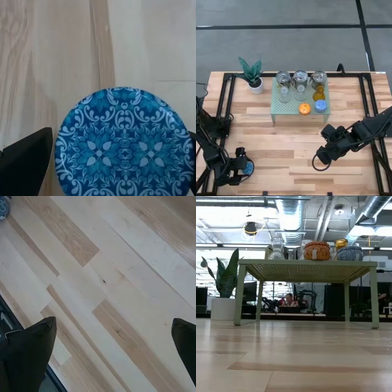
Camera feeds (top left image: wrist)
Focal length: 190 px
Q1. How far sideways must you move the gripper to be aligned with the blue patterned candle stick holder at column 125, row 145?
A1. Around 0.3 cm right.

